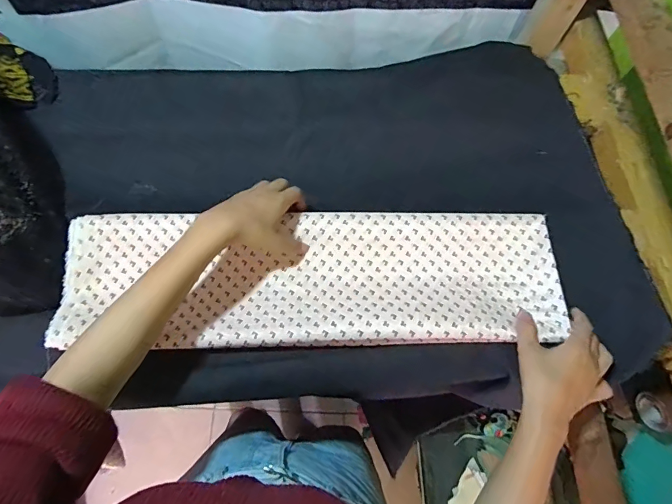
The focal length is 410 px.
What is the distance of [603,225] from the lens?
55.8cm

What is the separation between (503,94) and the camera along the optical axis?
0.629 meters

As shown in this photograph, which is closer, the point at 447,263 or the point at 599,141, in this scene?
the point at 447,263

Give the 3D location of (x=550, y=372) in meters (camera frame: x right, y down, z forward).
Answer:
(0.220, 0.124, 0.435)

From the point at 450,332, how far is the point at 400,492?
0.751m

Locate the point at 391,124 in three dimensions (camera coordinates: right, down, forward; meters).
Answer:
(0.081, -0.189, 0.617)

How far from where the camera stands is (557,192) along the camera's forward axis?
1.934 feet

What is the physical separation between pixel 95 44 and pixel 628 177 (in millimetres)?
927

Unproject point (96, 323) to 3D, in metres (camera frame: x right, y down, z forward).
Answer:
(-0.220, 0.066, 0.371)

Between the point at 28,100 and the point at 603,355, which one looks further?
the point at 28,100

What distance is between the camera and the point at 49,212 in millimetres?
499

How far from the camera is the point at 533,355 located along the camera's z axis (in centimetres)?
44.9

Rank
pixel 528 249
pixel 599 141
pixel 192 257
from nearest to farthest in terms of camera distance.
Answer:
pixel 192 257
pixel 528 249
pixel 599 141

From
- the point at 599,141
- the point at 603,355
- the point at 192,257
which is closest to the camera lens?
the point at 192,257

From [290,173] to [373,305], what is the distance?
0.755ft

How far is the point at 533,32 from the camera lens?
70.2 cm

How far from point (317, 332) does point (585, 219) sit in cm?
39.7

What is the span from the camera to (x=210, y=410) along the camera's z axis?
1.193m

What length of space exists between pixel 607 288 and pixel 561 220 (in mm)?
105

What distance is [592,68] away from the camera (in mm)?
669

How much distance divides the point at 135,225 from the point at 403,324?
13.38 inches

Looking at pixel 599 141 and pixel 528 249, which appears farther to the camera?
pixel 599 141

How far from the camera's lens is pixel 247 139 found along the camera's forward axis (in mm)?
598
